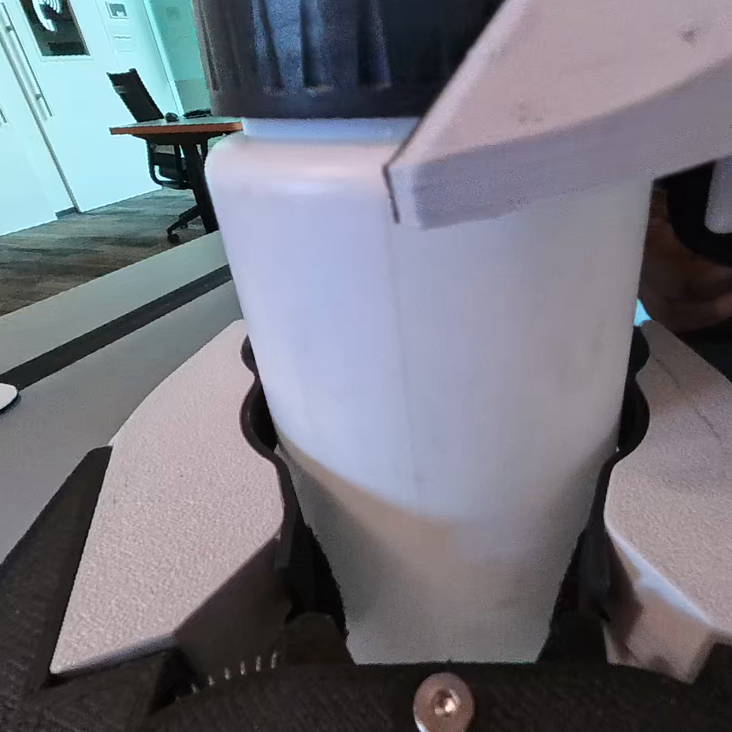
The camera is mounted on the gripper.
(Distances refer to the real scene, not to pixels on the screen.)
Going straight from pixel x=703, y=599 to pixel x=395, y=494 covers 44 millimeters.
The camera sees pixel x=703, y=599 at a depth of 57 millimeters.
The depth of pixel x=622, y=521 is 67 millimeters.
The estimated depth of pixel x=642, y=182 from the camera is 65 millimeters.
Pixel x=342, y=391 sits 75 millimeters from the camera.
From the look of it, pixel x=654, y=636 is 61 millimeters from the camera.
